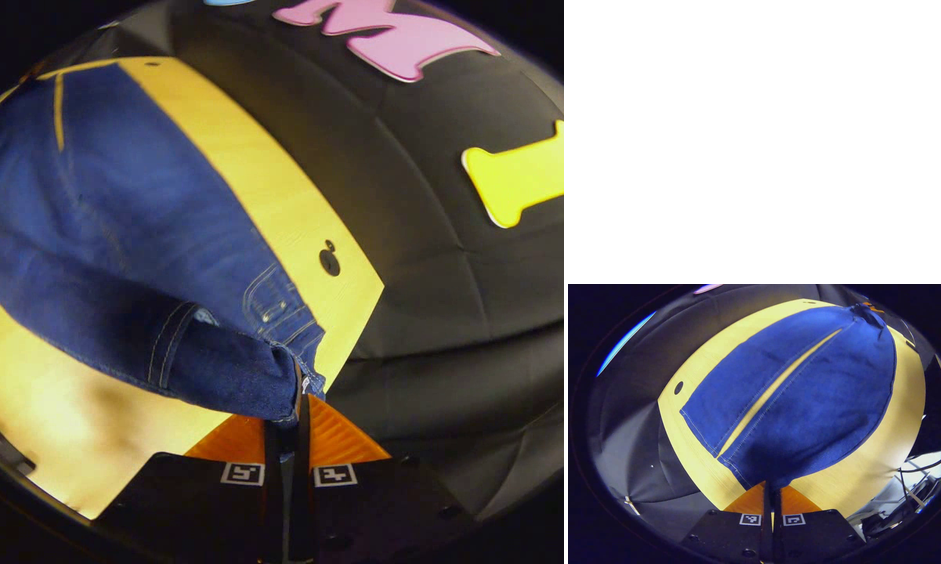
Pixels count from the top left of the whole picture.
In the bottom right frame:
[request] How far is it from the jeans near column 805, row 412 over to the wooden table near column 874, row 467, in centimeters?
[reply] 17.0 centimeters or so.
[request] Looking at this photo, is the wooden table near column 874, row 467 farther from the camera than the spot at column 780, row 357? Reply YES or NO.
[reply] NO
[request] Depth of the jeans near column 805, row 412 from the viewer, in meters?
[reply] The jeans near column 805, row 412 sits about 0.187 meters away.
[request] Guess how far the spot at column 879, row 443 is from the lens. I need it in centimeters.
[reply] Roughly 12.6 centimeters.
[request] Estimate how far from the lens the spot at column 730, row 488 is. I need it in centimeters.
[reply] Depth: 22.4 centimeters.
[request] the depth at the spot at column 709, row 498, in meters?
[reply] Looks like 0.242 meters.
